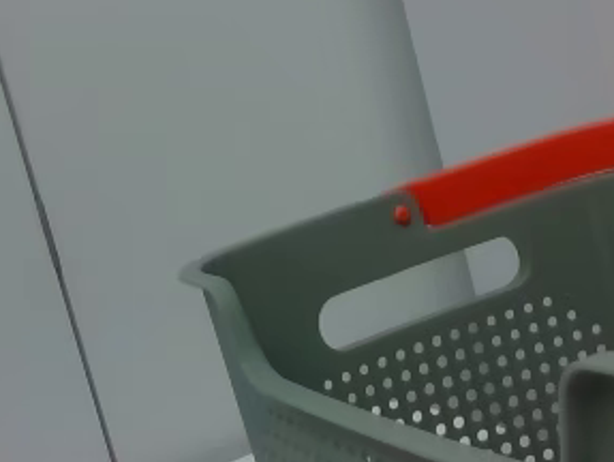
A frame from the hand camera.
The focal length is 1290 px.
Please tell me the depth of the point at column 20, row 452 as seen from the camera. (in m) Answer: I'd estimate 0.851 m.
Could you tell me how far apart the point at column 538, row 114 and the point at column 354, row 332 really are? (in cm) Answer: 22.2 cm
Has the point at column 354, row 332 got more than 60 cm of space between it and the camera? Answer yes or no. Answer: Yes
